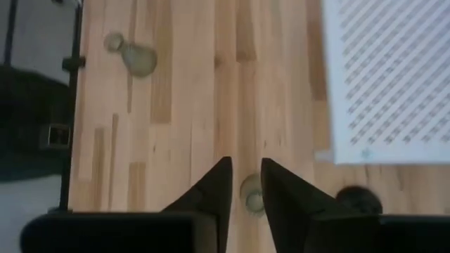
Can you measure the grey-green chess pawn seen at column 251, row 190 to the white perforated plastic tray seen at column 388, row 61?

Just about 11 inches.

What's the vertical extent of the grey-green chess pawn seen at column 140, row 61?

Its top is 4 inches up.

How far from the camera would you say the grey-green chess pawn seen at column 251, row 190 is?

I'd say 15 inches.

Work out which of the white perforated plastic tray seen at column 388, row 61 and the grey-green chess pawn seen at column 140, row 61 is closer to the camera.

The white perforated plastic tray.

